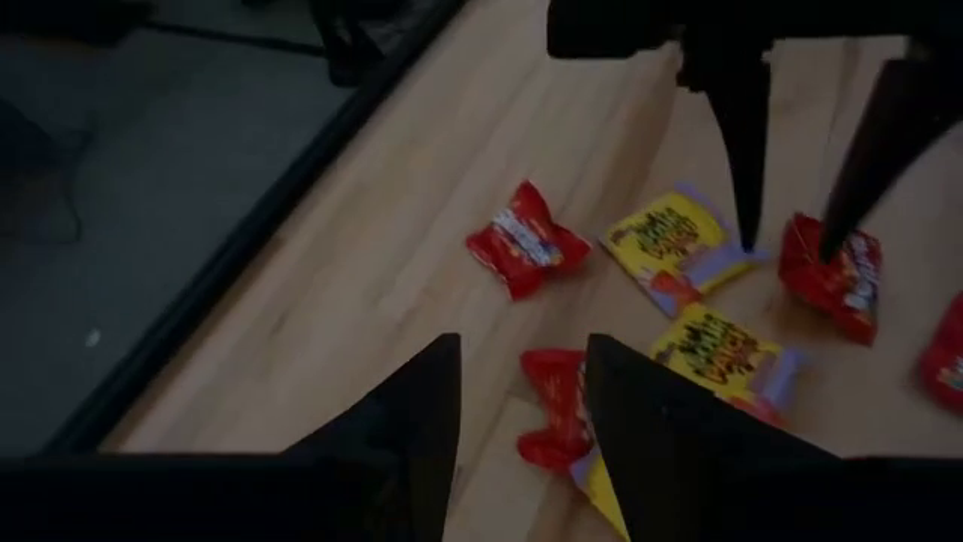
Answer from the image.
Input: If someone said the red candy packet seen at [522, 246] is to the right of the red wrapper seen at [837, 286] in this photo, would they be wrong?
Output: yes
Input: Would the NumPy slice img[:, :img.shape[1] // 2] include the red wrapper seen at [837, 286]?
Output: no
